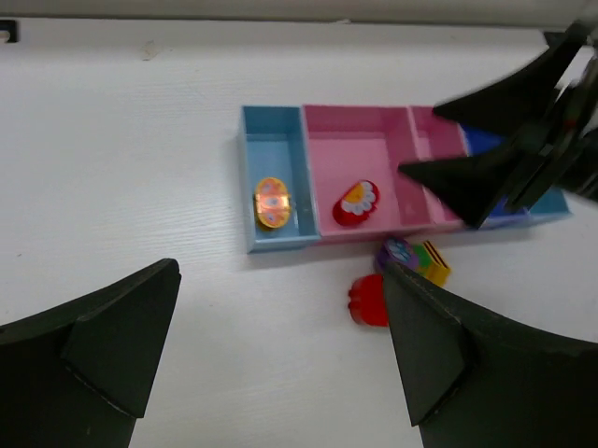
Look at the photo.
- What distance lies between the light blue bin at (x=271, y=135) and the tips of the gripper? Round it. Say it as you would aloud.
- Thirty-eight centimetres
